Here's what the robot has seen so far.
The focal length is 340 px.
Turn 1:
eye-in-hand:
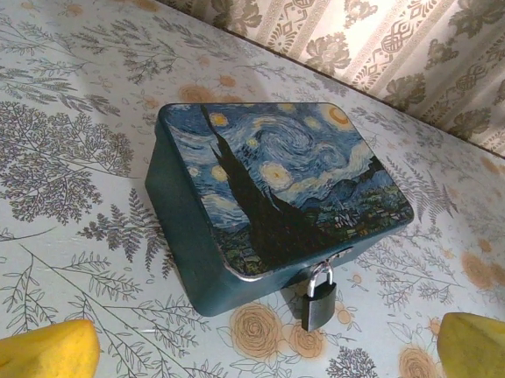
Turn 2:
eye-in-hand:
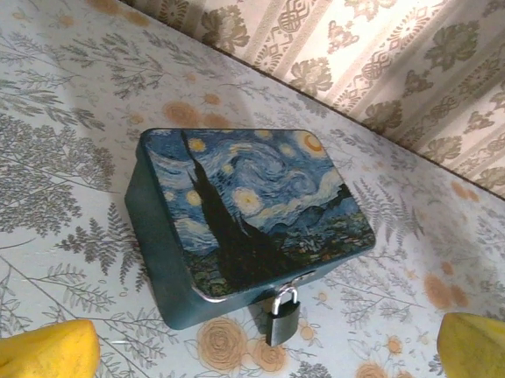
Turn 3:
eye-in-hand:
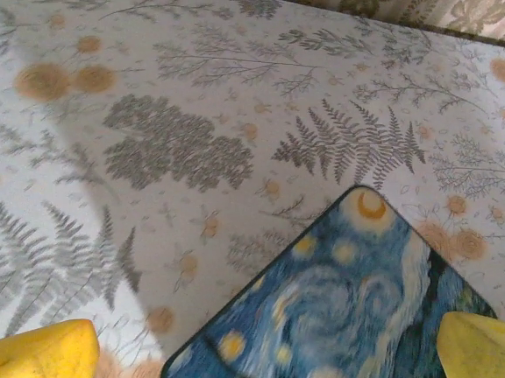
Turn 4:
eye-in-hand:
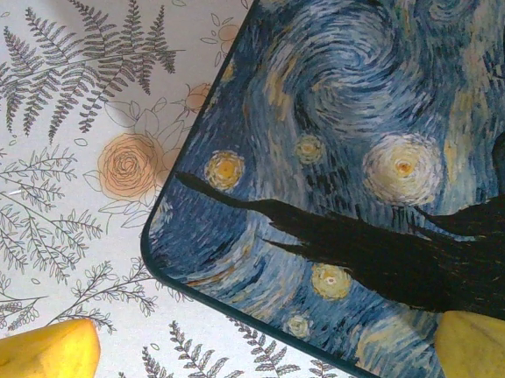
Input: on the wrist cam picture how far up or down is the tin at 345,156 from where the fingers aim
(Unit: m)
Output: In the eye-in-hand camera, the up/down gap between the gripper's aim and the tin at 345,156 is 0.032 metres up.
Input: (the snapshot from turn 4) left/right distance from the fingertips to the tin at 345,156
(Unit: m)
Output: With respect to the gripper tips, the lateral displacement of the tin at 345,156 is 0.031 metres to the right.
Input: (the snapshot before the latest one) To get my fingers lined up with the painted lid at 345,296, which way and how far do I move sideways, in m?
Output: The lateral offset of the painted lid at 345,296 from the gripper fingertips is 0.047 metres to the right.
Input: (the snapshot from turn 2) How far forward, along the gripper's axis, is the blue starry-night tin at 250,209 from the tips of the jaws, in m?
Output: The blue starry-night tin at 250,209 lies ahead of the gripper tips, along the gripper axis, by 0.148 metres.
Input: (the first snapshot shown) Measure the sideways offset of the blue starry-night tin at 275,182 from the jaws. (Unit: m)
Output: The horizontal offset in the image from the tool tip to the blue starry-night tin at 275,182 is 0.007 metres to the right.
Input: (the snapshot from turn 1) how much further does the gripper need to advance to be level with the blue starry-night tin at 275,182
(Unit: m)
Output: The blue starry-night tin at 275,182 lies ahead of the gripper tips, along the gripper axis, by 0.140 metres.
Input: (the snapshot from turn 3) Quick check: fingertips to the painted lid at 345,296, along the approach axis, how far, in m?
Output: The forward distance from the fingertips along the gripper's axis to the painted lid at 345,296 is 0.086 metres.
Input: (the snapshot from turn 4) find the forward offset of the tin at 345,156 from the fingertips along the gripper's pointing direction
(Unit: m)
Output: Only counting the approach direction, the tin at 345,156 is forward of the fingertip plane by 0.060 metres.
